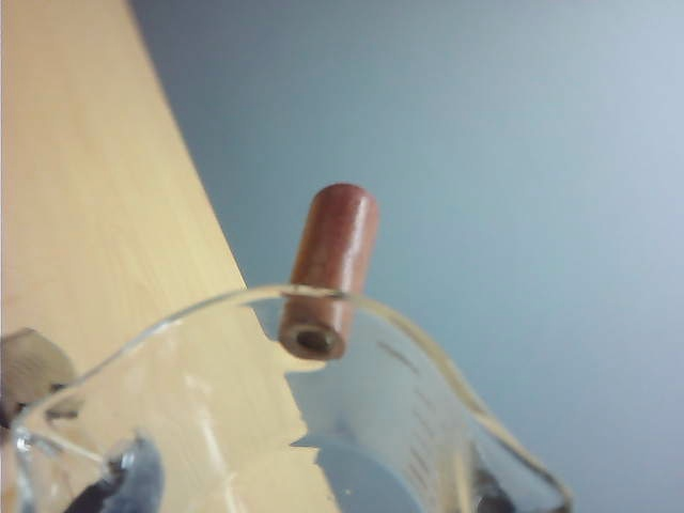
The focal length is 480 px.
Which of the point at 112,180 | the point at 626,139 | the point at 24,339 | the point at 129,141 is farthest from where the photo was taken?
the point at 626,139

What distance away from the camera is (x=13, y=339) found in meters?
0.279

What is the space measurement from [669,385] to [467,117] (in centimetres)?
47.1

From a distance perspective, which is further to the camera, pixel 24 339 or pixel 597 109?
pixel 597 109

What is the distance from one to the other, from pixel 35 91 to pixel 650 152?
2.388 feet

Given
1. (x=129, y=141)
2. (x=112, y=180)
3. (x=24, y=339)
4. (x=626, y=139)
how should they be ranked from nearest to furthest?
(x=24, y=339) < (x=112, y=180) < (x=129, y=141) < (x=626, y=139)

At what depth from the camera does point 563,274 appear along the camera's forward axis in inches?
26.97

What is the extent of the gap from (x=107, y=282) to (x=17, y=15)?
0.298 m

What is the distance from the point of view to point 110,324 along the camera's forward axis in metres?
0.429

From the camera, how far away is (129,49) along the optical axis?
67.3 centimetres

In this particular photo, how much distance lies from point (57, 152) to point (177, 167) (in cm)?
19.4

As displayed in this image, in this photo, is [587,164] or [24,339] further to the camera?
[587,164]

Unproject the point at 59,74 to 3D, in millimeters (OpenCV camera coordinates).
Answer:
(-305, -191, 516)

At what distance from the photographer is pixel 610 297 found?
2.229 feet

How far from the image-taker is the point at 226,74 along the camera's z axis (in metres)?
0.714

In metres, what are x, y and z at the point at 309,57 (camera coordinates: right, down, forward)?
(-0.055, -0.281, 0.694)

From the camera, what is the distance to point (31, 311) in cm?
36.6

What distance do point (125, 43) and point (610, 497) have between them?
946 millimetres

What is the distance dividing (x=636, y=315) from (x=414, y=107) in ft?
1.392

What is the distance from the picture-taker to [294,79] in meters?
0.699

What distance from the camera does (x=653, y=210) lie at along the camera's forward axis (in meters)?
0.658

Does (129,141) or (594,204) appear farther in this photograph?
(594,204)

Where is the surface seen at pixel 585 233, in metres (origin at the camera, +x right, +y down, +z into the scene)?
(0.327, -0.030, 0.674)
